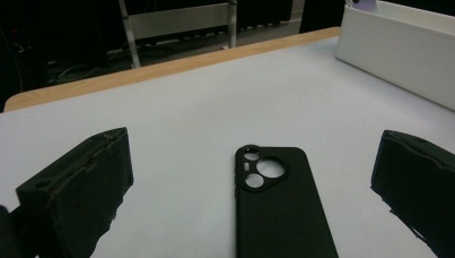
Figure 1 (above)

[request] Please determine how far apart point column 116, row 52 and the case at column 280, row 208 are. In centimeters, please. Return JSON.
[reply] {"result_cm": 206.3}
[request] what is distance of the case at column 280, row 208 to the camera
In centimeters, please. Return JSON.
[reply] {"result_cm": 21.4}
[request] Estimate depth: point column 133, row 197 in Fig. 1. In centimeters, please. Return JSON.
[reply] {"result_cm": 23.3}
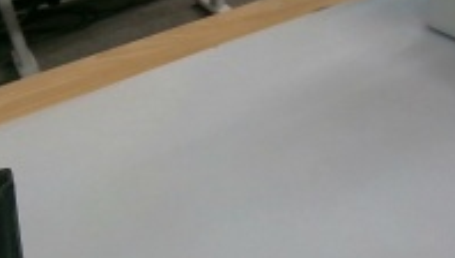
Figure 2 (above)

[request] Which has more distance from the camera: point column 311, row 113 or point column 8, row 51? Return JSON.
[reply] {"result": "point column 8, row 51"}
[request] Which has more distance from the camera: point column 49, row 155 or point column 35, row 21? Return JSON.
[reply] {"result": "point column 35, row 21"}
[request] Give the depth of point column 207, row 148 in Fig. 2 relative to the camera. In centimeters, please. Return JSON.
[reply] {"result_cm": 33.5}
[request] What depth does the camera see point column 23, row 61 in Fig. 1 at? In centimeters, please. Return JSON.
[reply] {"result_cm": 130.2}
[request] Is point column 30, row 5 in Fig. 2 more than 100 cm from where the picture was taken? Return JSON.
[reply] {"result": true}
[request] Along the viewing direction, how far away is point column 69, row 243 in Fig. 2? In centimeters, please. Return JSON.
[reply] {"result_cm": 27.4}
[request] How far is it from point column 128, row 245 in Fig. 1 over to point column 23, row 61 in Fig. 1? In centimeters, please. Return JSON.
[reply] {"result_cm": 156.1}
